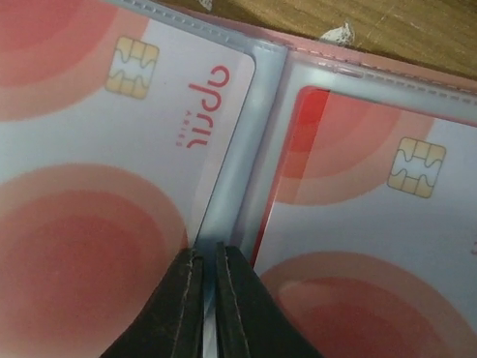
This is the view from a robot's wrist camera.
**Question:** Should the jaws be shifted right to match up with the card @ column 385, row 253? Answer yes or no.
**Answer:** Yes.

